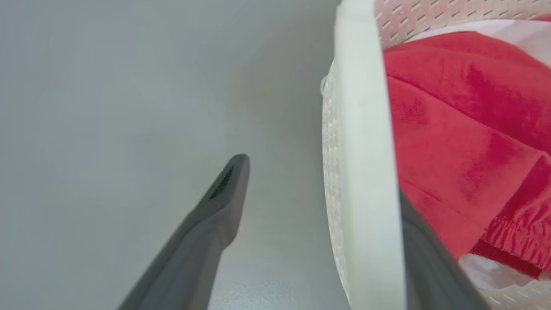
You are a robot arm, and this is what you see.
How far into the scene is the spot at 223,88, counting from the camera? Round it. 20 centimetres
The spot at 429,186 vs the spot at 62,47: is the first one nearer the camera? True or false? true
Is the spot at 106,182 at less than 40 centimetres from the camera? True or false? true
